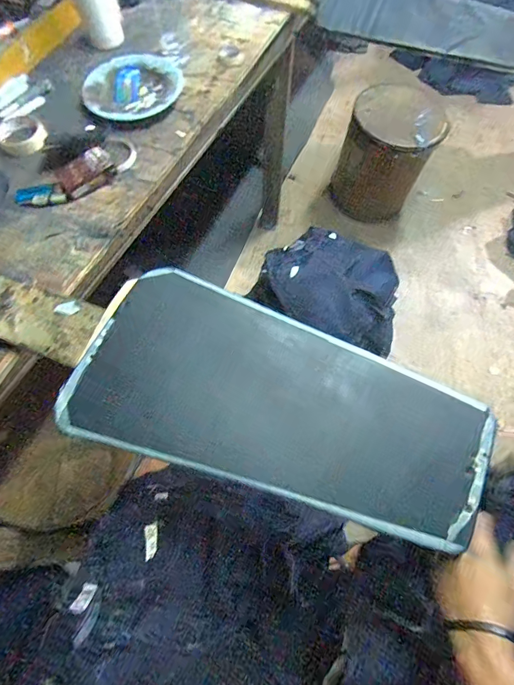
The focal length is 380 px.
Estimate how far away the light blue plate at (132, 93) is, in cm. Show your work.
Endpoints: (81, 87), (183, 87)
True size ≈ 20.8 cm
Size in pixels = 183 - 81 = 102 px
Depth = focal length · true size / size in pixels = 380 · 20.8 / 102 = 77.5 cm
